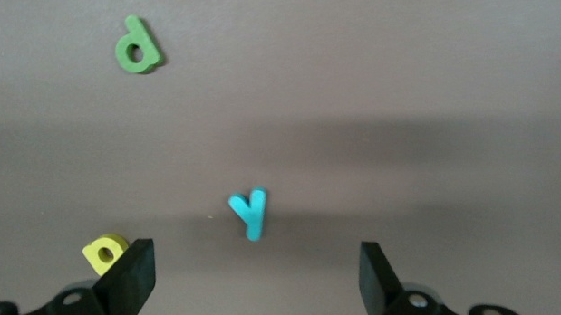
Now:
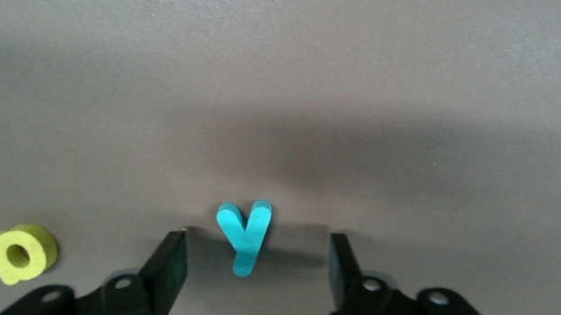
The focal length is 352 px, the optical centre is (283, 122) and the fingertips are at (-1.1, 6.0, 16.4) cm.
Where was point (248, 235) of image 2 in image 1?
[253, 211]
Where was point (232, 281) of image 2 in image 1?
[248, 244]
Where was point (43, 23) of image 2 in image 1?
[96, 100]
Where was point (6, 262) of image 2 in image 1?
[99, 260]
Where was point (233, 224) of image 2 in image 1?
[240, 205]
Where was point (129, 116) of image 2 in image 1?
[160, 148]
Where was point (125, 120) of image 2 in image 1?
[158, 152]
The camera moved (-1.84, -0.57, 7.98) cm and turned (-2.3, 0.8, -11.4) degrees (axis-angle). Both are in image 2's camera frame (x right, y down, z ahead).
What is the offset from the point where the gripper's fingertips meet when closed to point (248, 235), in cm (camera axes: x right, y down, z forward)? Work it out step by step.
Match in image 1: (253, 211)
Lens distortion: small
Corrected for the turn = (253, 211) rotated by (2.3, -0.8, 11.4) degrees = (233, 188)
Shift in y = 188 - 235 = -47 px
Pixels from centre = 188 - 122 = 66 px
Depth = (focal length * move down - pixels from centre * move ahead) / shift = (352 * (-0.57) - 66 * 7.98) / (-47) = (-200.64 - 526.68) / (-47) = -727.32 / (-47) = 15.5 cm
Right of the camera = (x - centre x) * depth / focal length = (248 - 283) * 15.5 / 352 = -1.5 cm
Down from the camera = (y - centre y) * depth / focal length = (235 - 122) * 15.5 / 352 = 5.0 cm
Offset = (right, down, depth) - fingertips = (-1.5, 5.0, 15.5) - (-1.1, 6.0, 16.4) = (-0.4, -1.0, -0.9) cm
Between the fingers? maybe
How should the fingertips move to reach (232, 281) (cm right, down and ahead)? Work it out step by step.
Match in image 1: (248, 244)
Lens distortion: small
Corrected for the turn = (248, 244) rotated by (2.3, -0.8, 11.4) degrees = (222, 219)
Shift in y = 219 - 281 = -62 px
Pixels from centre = 219 - 122 = 97 px
Depth = (focal length * move down - pixels from centre * move ahead) / shift = (352 * (-0.57) - 97 * 7.98) / (-62) = (-200.64 - 774.06) / (-62) = -974.7 / (-62) = 15.7 cm
Right of the camera = (x - centre x) * depth / focal length = (232 - 283) * 15.7 / 352 = -2.3 cm
Down from the camera = (y - centre y) * depth / focal length = (281 - 122) * 15.7 / 352 = 7.1 cm
Offset = (right, down, depth) - fingertips = (-2.3, 7.1, 15.7) - (-1.1, 6.0, 16.4) = (-1.2, 1.1, -0.7) cm
Between the fingers? maybe
